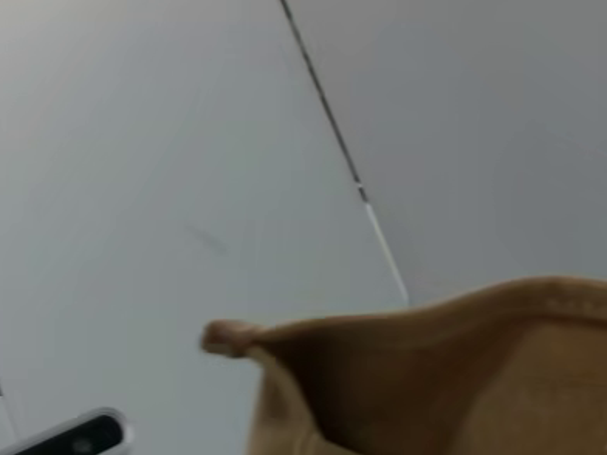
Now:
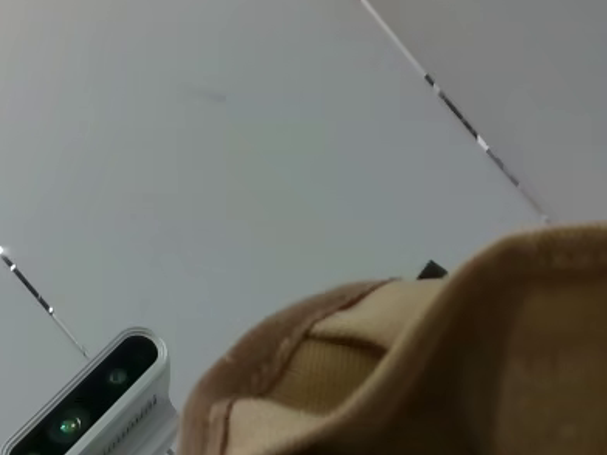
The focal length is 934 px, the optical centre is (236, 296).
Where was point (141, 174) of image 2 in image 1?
[129, 294]
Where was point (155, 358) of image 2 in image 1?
[119, 441]
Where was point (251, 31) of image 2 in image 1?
[268, 208]
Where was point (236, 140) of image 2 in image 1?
[223, 295]
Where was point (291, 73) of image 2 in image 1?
[291, 256]
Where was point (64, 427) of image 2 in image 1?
out of view
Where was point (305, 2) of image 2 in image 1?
[322, 201]
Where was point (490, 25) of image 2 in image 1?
[476, 275]
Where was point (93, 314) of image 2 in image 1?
[37, 406]
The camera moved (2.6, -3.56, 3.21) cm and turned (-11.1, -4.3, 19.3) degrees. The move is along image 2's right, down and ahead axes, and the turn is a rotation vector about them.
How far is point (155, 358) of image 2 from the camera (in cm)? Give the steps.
Match in image 1: (119, 441)
Lens distortion: small
Without the rotation = (119, 441) rotated by (11.1, 4.3, -19.3) degrees = (213, 280)
Disparity in y = 280 - 358 = -78 px
Pixels from centre = 280 - 296 = -16 px
Depth = (focal length × move down - pixels from centre × move ahead) / disparity = (934 × (-3.56) - (-16) × 3.21) / (-78) = (-3325.04 - (-51.36)) / (-78) = -3273.68 / (-78) = 42.0 cm
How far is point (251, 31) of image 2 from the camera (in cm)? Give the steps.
Match in image 1: (268, 208)
Lens distortion: small
Without the rotation = (268, 208) rotated by (11.1, 4.3, -19.3) degrees = (276, 4)
Disparity in y = 4 - 31 = -27 px
Pixels from centre = 4 - 296 = -292 px
Depth = (focal length × move down - pixels from centre × move ahead) / disparity = (934 × (-3.56) - (-292) × 3.21) / (-27) = (-3325.04 - (-937.32)) / (-27) = -2387.72 / (-27) = 88.4 cm
